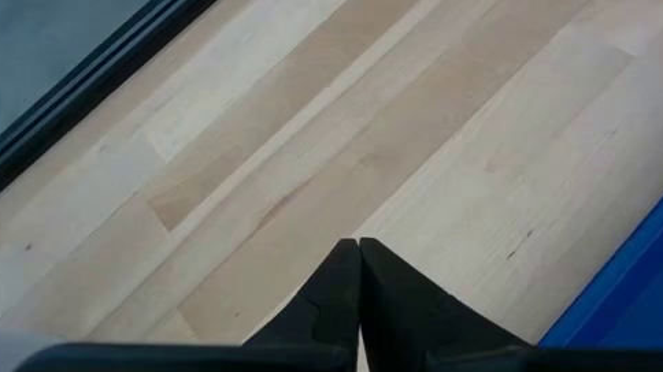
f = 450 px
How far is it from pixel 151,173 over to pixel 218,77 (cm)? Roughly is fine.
Roughly 9 cm
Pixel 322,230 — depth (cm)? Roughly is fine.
Roughly 29 cm
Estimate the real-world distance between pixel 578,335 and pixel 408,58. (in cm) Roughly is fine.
Roughly 21 cm
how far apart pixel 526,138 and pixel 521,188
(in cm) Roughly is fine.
Roughly 3 cm
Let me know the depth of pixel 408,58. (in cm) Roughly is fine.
Roughly 33 cm
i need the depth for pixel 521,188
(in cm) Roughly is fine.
Roughly 27 cm
